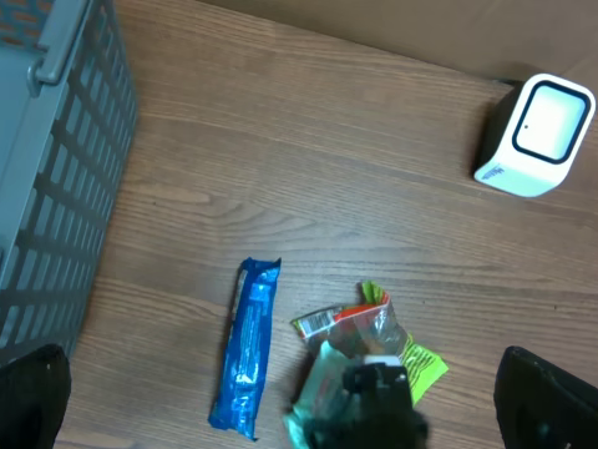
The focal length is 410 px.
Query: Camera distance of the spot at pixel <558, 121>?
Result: 19.1 inches
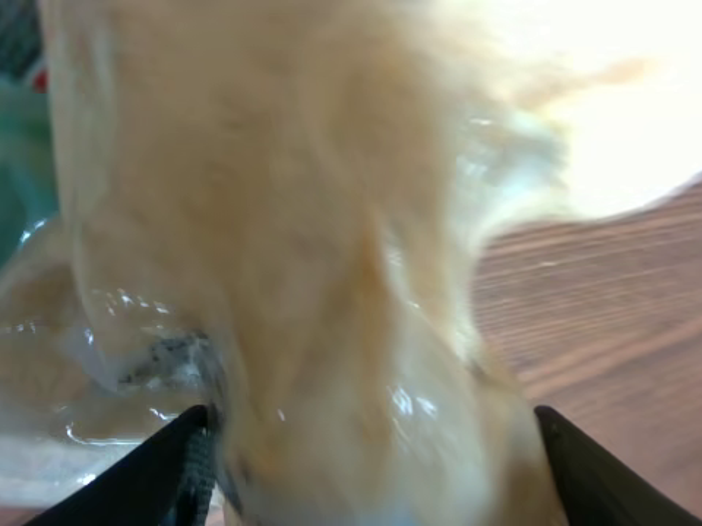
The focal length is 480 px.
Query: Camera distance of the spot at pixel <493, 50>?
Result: 6.0 inches
